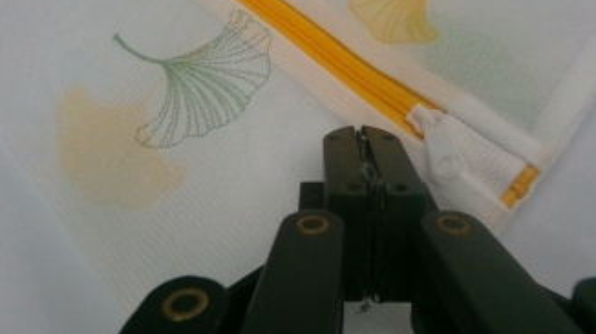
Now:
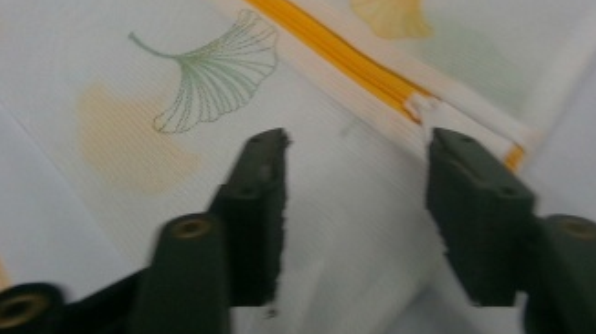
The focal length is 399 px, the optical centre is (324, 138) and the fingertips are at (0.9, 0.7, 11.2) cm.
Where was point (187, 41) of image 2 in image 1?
[174, 44]
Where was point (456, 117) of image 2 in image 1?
[462, 132]
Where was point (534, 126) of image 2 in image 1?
[549, 143]
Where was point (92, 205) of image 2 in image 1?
[67, 218]
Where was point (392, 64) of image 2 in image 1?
[394, 72]
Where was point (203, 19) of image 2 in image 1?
[193, 20]
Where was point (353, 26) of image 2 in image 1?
[353, 29]
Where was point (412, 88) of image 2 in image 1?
[416, 99]
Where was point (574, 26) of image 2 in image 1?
[595, 30]
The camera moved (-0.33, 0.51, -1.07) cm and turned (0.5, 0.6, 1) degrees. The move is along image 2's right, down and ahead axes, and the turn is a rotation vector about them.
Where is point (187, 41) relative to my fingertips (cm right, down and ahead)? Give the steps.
Same point in image 1: (174, 44)
Lens distortion: small
Corrected for the turn = (174, 44) rotated by (-0.5, -0.6, -1) degrees = (168, 50)
Parallax in x = 168 - 187 = -19 px
Pixels from centre = 168 - 324 = -156 px
Depth = (focal length · move right - pixels from centre · move ahead) / parallax = (399 · (-0.33) - (-156) · (-1.07)) / (-19) = (-131.67 - 166.92) / (-19) = -298.59 / (-19) = 15.7 cm
Right of the camera = (x - centre x) · depth / focal length = (187 - 324) · 15.7 / 399 = -5.4 cm
Down from the camera = (y - centre y) · depth / focal length = (41 - 138) · 15.7 / 399 = -3.8 cm
From the fingertips = (right, down, depth) - fingertips = (-5.4, -3.8, 15.7) - (0.9, 0.7, 11.2) = (-6.3, -4.5, 4.5) cm
If I closed now, would that point be between the fingertips? no
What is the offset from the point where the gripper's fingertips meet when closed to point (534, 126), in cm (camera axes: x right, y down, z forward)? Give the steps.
Same point in image 1: (549, 143)
Lens distortion: small
Corrected for the turn = (549, 143) rotated by (-0.5, -0.6, -1) degrees = (544, 143)
Parallax in y = 143 - 126 = 17 px
Pixels from centre = 143 - 138 = 5 px
Depth = (focal length · move down - pixels from centre · move ahead) / parallax = (399 · 0.51 - 5 · (-1.07)) / 17 = (203.49 - (-5.35)) / 17 = 208.84 / 17 = 12.3 cm
Right of the camera = (x - centre x) · depth / focal length = (534 - 324) · 12.3 / 399 = 6.5 cm
Down from the camera = (y - centre y) · depth / focal length = (126 - 138) · 12.3 / 399 = -0.4 cm
From the fingertips = (right, down, depth) - fingertips = (6.5, -0.4, 12.3) - (0.9, 0.7, 11.2) = (5.6, -1.1, 1.1) cm
If I closed now, would that point be between the fingertips? no
